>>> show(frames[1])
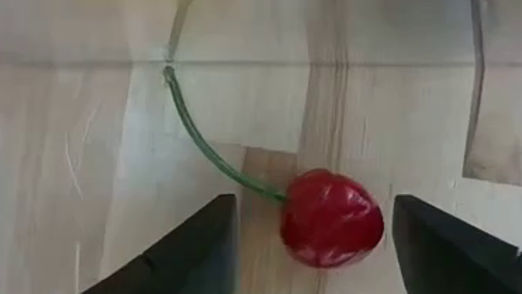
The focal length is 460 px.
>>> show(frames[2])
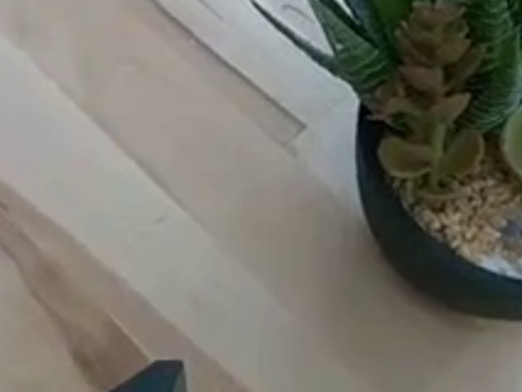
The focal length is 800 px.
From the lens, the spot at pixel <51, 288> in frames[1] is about 4.4 inches away.
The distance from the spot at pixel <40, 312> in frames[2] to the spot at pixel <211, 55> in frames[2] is 4.7 inches.
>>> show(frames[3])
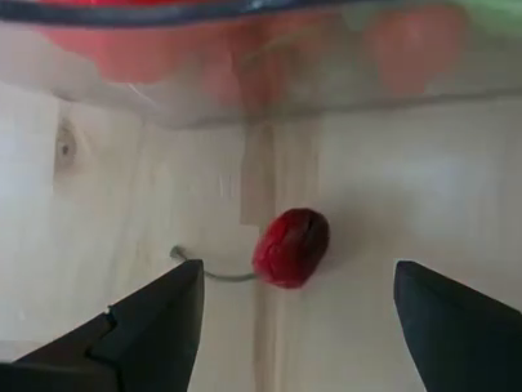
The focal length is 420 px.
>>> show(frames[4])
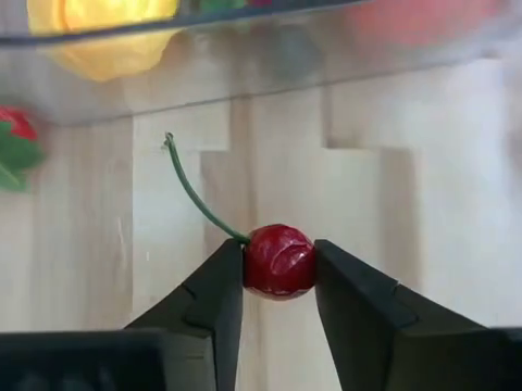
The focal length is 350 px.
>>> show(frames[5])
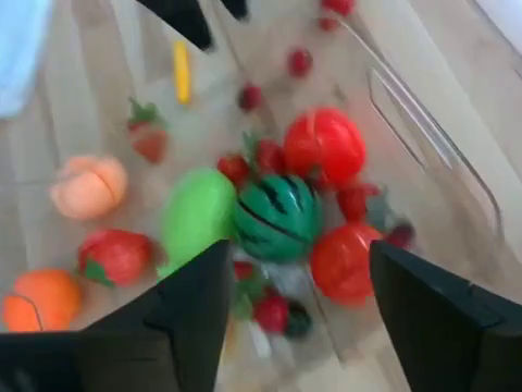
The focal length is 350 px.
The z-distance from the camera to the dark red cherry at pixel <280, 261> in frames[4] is 3.9 inches.
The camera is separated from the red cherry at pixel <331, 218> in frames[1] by 4.0 inches.
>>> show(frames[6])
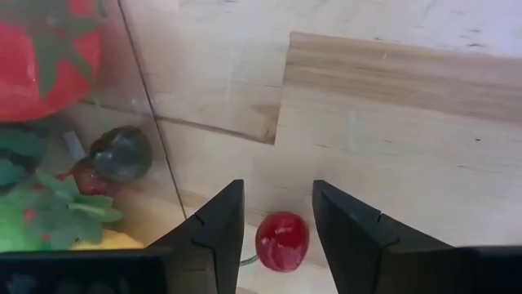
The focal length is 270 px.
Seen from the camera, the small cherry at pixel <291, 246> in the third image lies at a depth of 4.4 inches.
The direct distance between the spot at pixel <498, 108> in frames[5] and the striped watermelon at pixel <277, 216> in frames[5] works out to 8.1 inches.
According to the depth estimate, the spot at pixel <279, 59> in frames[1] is 4.5 inches from the camera.
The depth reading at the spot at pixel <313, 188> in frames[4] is 6.4 inches.
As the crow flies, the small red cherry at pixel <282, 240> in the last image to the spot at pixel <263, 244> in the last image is 0.3 inches.
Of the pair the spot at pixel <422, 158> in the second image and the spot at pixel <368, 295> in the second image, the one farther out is the spot at pixel <368, 295> in the second image.
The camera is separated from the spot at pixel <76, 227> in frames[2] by 10.8 inches.
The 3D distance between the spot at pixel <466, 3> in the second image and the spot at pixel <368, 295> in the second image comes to 4.2 inches.
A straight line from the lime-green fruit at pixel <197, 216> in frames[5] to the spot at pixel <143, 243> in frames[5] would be 2.4 inches long.
